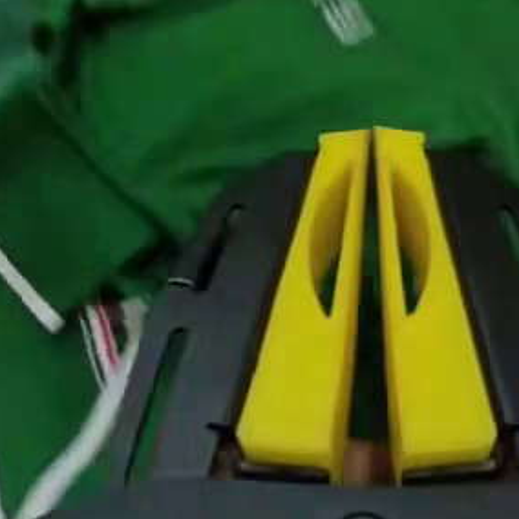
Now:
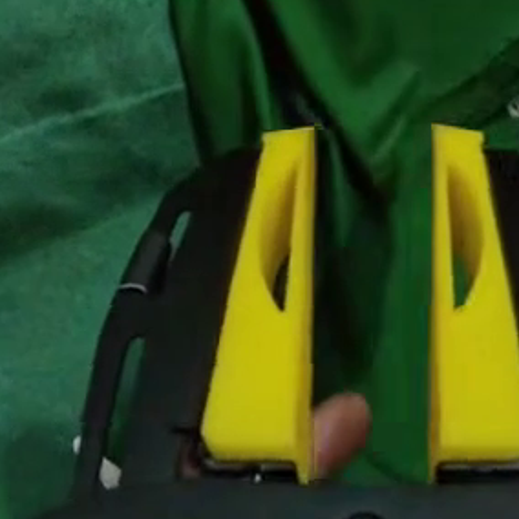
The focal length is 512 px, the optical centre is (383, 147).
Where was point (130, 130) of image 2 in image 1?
[6, 11]
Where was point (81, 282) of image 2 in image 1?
out of view
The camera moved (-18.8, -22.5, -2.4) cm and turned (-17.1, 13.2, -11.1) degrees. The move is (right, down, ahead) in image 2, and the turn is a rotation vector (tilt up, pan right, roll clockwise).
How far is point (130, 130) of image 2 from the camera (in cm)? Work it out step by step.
In image 1: (6, 11)
Lens distortion: too large to triangulate
Estimated depth ≈ 21.5 cm
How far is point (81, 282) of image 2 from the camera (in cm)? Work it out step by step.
In image 1: out of view, so can't triangulate
Estimated depth ≈ 20.7 cm
